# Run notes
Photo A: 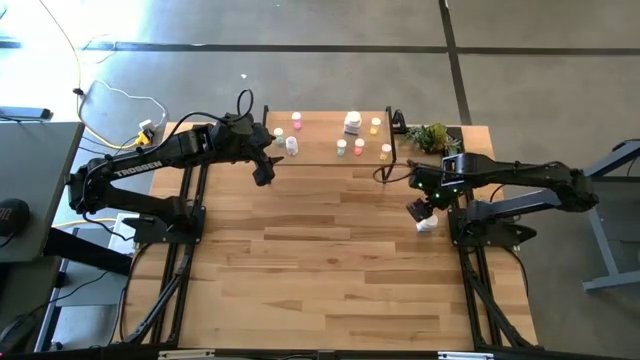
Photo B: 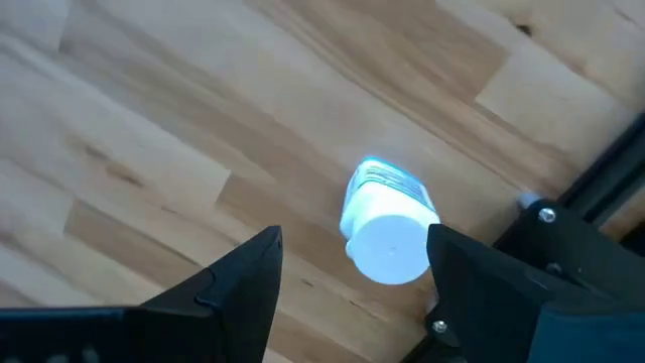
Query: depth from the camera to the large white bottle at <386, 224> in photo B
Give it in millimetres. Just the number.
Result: 150
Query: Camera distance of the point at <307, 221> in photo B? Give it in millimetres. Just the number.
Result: 250
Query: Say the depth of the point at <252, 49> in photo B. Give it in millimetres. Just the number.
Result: 212
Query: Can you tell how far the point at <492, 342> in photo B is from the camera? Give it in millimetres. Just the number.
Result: 72
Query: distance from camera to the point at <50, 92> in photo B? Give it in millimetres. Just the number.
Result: 232
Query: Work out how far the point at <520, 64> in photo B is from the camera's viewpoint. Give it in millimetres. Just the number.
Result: 203
